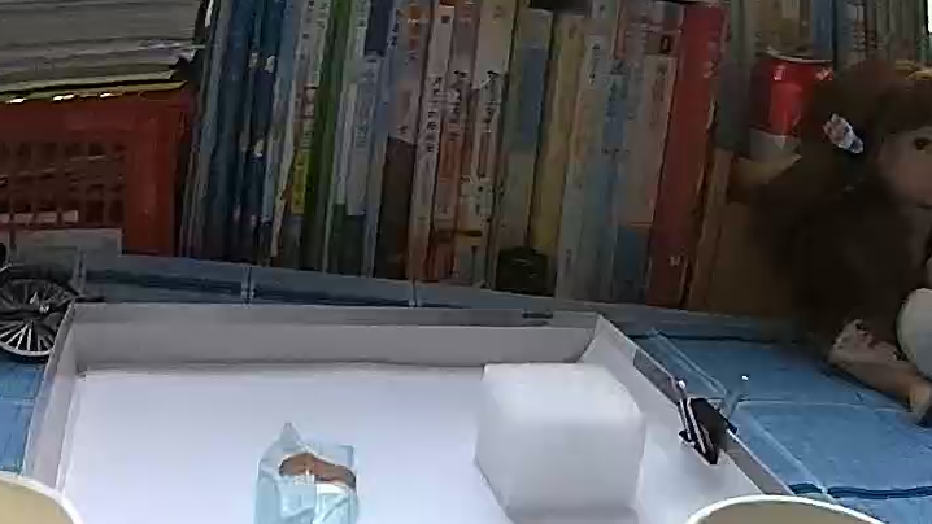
Horizontally speaking, is the doll near (880, 205) between the white foam cube near (558, 439) and the right edge of the image?
yes
Would a leftward swipe starting at the white foam cube near (558, 439), as seen by the camera, head toward the doll near (880, 205)?
no
Flicking between left and right images of a stereo camera here, which would appear to jump less: the blue packet near (303, 490) or the doll near (880, 205)?
the doll
Does the doll near (880, 205) fall short of being as far from the camera as the white foam cube near (558, 439)?
no
